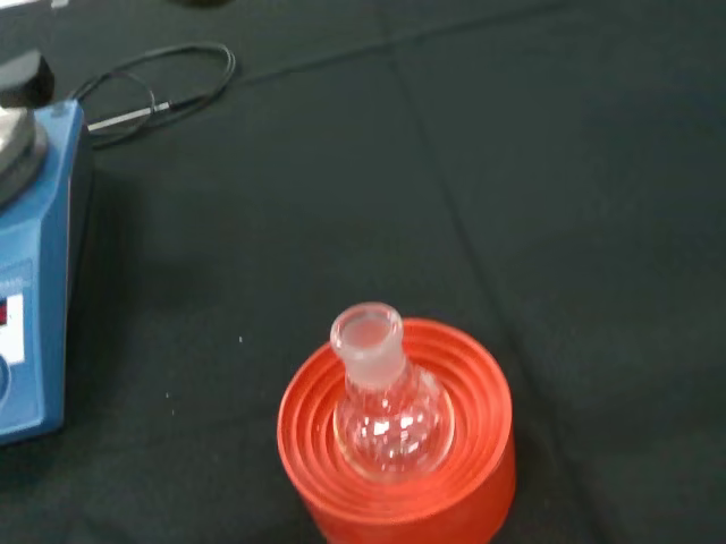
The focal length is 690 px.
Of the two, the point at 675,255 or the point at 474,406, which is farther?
the point at 675,255

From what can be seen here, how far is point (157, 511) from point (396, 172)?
0.851 feet

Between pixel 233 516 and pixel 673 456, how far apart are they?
193mm

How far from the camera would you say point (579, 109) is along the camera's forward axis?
483 millimetres

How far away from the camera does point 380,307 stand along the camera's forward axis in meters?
0.256

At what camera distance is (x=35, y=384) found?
0.348 m

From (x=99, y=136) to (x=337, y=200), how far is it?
0.238m

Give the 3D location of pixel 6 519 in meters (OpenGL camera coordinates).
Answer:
(-0.171, -0.118, -0.333)

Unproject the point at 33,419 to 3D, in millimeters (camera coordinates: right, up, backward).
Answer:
(-161, -71, -339)

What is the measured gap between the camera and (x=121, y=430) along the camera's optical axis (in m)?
0.358

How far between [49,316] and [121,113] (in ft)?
0.904

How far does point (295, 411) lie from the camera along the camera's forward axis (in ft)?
0.955

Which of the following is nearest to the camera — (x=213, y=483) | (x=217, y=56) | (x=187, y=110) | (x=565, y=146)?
(x=213, y=483)

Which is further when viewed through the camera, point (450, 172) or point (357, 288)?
point (450, 172)

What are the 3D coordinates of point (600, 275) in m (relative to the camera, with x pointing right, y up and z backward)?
(0.126, -0.002, -0.374)

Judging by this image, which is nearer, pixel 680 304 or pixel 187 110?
pixel 680 304

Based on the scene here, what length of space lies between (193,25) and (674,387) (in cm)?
57.4

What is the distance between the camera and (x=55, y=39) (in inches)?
28.82

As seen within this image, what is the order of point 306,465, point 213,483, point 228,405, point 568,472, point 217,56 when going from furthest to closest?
point 217,56, point 228,405, point 213,483, point 568,472, point 306,465

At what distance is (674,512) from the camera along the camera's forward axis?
0.280 meters

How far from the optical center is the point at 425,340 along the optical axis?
0.992 feet

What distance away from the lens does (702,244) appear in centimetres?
37.8

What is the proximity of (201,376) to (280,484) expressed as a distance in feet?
0.276
